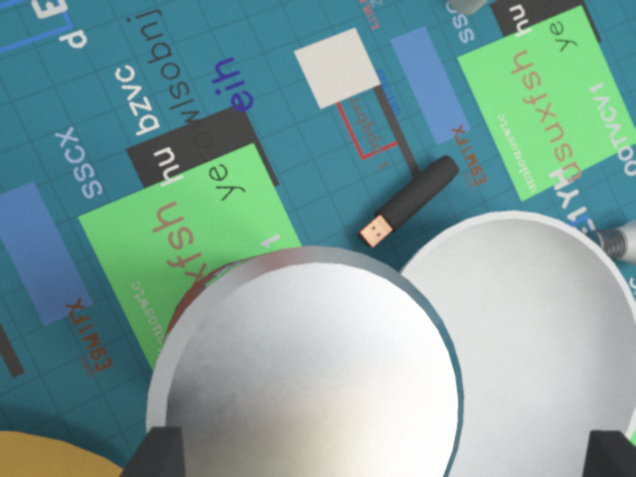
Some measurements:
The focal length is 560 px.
the plug at (409, 200) ↔ the bowl at (532, 341) distance (centimetres): 8.8
the bowl at (532, 341) camera depth (centimetres): 25.4
deeper object, the bulb at (616, 241) vs point (364, 467): bulb at (616, 241)
